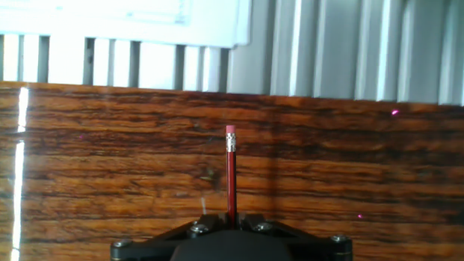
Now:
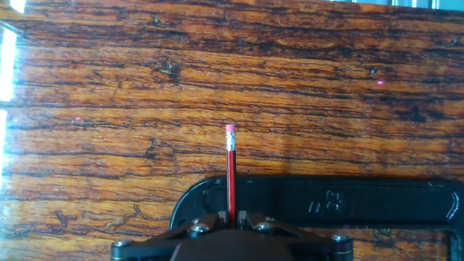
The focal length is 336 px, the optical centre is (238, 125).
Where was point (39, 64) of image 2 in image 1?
[72, 173]
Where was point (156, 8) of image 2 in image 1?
[196, 112]
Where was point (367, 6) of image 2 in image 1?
[416, 106]
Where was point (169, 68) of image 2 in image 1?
[210, 174]
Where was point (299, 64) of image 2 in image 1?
[346, 168]
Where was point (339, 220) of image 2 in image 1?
out of view
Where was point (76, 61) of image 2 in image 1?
[112, 169]
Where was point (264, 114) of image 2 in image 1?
[309, 220]
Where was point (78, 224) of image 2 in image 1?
out of view
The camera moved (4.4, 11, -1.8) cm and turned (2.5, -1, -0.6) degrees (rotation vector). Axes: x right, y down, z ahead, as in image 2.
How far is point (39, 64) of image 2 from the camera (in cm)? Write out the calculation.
Same point in image 1: (72, 173)
Lens distortion: small
With the camera's turn undone = (72, 173) rotated by (-2.5, 1, 0.6) degrees = (78, 186)
Shift in y = 186 - 64 = 122 px
Pixels from centre = 186 - 125 = 61 px
Depth = (focal length · move down - pixels from centre · move ahead) / shift = (336 · 11 - 61 · (-1.8)) / 122 = (3696 - (-109.8)) / 122 = 3805.8 / 122 = 31.2 cm
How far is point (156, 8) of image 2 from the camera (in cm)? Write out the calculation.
Same point in image 1: (196, 112)
Lens distortion: small
With the camera's turn undone = (196, 112) rotated by (-2.5, 1, 0.6) degrees = (202, 126)
Shift in y = 126 - 8 = 118 px
Pixels from centre = 126 - 125 = 1 px
Depth = (focal length · move down - pixels from centre · move ahead) / shift = (336 · 11 - 1 · (-1.8)) / 118 = (3696 - (-1.8)) / 118 = 3697.8 / 118 = 31.3 cm
